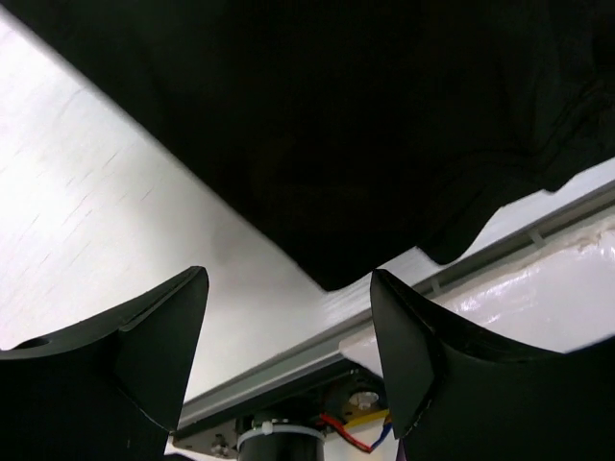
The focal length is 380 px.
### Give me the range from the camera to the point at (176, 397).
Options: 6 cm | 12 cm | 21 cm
12 cm

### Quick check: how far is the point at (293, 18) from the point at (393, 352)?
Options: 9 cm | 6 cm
9 cm

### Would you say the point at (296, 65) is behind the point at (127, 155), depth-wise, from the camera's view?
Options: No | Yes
No

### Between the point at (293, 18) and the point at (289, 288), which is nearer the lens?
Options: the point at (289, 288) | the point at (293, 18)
the point at (293, 18)

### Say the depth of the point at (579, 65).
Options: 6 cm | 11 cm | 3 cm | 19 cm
11 cm

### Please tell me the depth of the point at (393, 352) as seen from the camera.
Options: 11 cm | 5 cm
11 cm

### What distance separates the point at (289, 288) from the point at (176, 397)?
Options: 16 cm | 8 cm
8 cm

